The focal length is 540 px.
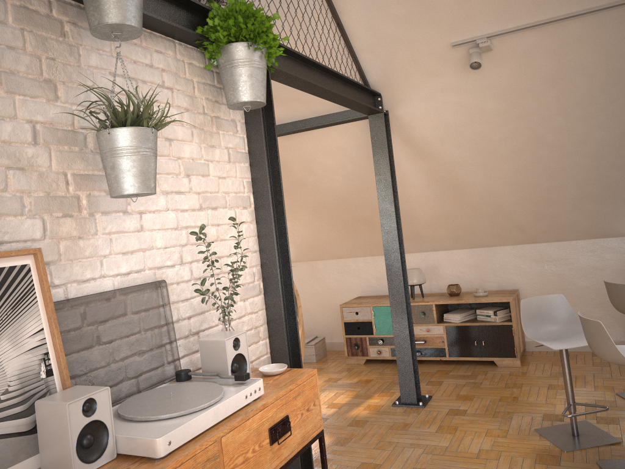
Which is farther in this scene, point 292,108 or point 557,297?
point 292,108

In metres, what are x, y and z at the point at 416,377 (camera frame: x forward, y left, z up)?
(4.41, -0.85, -1.35)

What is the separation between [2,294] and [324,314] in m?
5.29

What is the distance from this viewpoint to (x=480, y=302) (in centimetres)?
513

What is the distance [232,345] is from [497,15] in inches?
114

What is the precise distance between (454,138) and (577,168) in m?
1.06

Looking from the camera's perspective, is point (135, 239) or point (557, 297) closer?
point (135, 239)

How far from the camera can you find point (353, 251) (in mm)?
6232

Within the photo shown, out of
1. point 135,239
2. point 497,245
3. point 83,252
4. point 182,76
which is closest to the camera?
point 83,252

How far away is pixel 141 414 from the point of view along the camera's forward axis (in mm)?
1546

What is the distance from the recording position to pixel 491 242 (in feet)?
18.3

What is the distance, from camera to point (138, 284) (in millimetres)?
1878

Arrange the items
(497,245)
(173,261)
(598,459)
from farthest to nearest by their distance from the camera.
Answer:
1. (497,245)
2. (598,459)
3. (173,261)

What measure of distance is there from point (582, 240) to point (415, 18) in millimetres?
2924

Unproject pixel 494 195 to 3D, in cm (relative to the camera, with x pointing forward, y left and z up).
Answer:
(502, -168, 15)

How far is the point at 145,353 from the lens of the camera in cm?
188

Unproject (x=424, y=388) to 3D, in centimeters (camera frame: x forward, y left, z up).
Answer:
(468, -97, -153)

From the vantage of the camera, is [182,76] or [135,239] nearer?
[135,239]

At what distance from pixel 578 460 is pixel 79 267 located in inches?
116

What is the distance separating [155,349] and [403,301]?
2.72 meters

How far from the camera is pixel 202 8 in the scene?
7.60ft

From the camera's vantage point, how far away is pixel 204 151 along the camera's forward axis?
236cm

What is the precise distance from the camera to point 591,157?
442 centimetres
